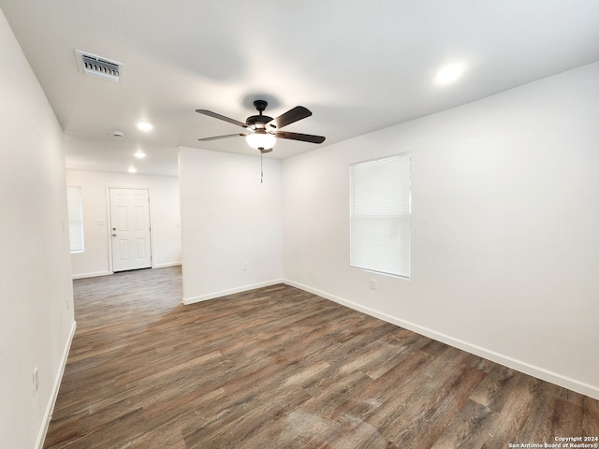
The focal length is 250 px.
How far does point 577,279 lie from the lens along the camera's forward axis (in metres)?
1.94

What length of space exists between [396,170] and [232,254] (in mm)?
2971

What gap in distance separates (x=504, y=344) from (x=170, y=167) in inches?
251

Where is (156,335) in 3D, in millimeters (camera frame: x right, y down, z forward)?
(-1684, 1309, 2941)

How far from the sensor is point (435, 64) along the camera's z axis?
71.2 inches

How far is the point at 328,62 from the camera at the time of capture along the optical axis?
5.80ft

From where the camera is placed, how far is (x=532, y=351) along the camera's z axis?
2.15 m

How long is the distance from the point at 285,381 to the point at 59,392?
181 centimetres

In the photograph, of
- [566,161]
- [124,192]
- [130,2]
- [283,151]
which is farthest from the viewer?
[124,192]

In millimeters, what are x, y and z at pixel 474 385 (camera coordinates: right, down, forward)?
(1418, 1312, 2025)

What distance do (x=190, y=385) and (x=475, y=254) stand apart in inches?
113

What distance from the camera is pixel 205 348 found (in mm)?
2650

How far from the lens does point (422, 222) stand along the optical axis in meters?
2.85

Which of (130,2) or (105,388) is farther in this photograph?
(105,388)

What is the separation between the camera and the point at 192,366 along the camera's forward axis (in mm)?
2340

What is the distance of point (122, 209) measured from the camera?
623cm

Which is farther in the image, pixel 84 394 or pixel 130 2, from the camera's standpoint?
pixel 84 394

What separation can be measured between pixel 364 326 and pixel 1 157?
334 cm

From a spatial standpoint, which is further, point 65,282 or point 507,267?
point 65,282

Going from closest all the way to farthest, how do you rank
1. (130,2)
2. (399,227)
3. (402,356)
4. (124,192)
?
(130,2)
(402,356)
(399,227)
(124,192)

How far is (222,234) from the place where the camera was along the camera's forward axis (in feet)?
14.0

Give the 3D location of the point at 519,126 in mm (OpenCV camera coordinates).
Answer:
(1915, -850, 2166)

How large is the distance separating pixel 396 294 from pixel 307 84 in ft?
8.44
